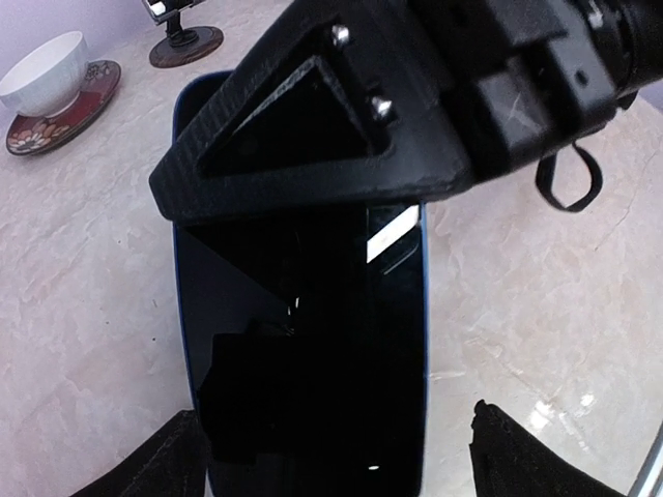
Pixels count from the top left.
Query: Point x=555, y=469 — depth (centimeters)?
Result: Approximately 5.6 centimeters.
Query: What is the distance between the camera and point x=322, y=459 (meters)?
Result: I'd estimate 0.102 meters.
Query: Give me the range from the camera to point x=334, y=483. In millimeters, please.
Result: About 102 millimeters.
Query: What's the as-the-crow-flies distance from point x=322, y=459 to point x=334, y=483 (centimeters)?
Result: About 1.0 centimeters, straight-line.
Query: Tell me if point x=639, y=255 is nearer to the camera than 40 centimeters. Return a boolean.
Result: true
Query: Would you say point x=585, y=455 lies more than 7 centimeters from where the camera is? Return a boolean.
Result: true
